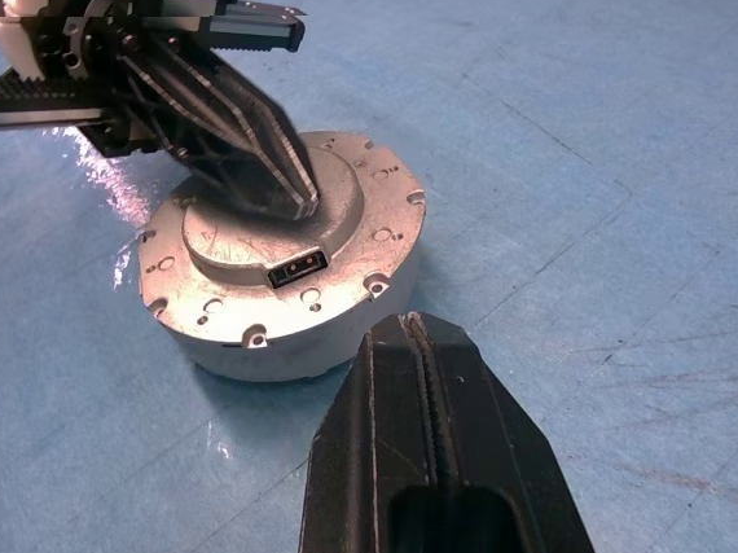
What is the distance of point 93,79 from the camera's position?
0.526ft

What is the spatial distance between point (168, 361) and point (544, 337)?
130mm

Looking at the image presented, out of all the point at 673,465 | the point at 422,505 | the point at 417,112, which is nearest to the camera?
the point at 422,505

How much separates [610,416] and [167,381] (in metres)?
0.142

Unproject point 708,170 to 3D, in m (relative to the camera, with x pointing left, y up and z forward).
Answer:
(-0.132, 0.041, 0.202)

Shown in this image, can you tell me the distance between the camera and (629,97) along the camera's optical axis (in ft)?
0.779

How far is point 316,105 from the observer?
0.913 ft

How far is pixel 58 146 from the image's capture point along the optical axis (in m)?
0.293

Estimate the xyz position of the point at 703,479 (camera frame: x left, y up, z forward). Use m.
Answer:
(-0.087, -0.053, 0.137)

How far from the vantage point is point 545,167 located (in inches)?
8.55

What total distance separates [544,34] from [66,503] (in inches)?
12.23

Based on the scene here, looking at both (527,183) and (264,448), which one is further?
(527,183)

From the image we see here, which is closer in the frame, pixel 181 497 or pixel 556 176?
pixel 181 497

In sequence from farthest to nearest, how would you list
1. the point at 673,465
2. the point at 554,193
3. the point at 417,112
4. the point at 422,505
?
the point at 417,112, the point at 554,193, the point at 673,465, the point at 422,505

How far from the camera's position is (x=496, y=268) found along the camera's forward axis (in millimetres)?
187

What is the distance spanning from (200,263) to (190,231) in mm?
12

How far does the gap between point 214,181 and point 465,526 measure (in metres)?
0.131

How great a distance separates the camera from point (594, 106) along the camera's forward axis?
0.778ft

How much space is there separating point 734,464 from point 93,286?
23.1 centimetres

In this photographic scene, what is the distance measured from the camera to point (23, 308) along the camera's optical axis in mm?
212

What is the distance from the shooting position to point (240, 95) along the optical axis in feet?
0.487

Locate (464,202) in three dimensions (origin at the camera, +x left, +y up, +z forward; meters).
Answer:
(-0.039, 0.030, 0.211)
